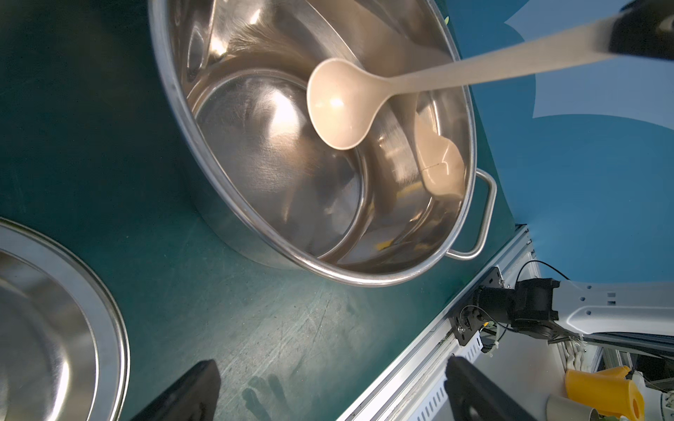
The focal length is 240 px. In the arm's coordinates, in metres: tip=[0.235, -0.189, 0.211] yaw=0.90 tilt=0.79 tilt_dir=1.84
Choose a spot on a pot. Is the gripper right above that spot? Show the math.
Pot: at (340, 214)
Spot straight below the gripper: (242, 295)
Gap right in the picture: about 0.130 m
Gap up in the picture: about 0.095 m
Picture right, in the arm's axes = (cos(yaw), sin(yaw)) = (cos(0.90), sin(0.90)) = (0.622, 0.783)
Picture up, in the arm's axes = (-sin(yaw), cos(yaw)) = (-0.783, 0.622)
Move = gap right * picture right + gap up * picture up = 0.130 * (0.622, 0.783) + 0.095 * (-0.783, 0.622) = (0.006, 0.161) m
New position = tip + move = (0.235, -0.189) + (0.006, 0.161) = (0.241, -0.028) m
Distance to move = sqrt(0.006^2 + 0.161^2) = 0.161 m
Lined up (within 0.02 m)? 0.161 >= 0.02, so no
